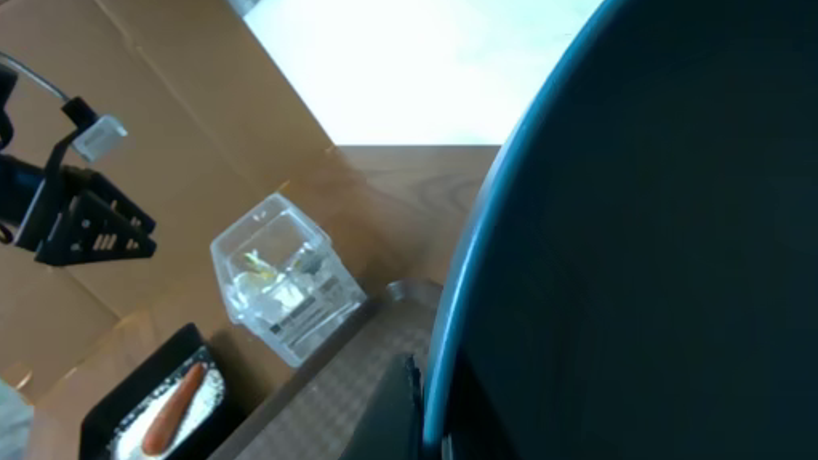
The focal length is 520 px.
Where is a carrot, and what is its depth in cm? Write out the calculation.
Position in the image: (164, 428)
Edges: (147, 454), (204, 368)
Apparent size = √((204 - 147)² + (454 - 368)²) = 103 px
Real size ≈ 12.1 cm
Depth = focal length · real size / apparent size = 520 · 12.1 / 103 = 61.1 cm
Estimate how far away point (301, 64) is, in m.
1.082
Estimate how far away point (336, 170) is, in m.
1.087
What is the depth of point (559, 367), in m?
0.111
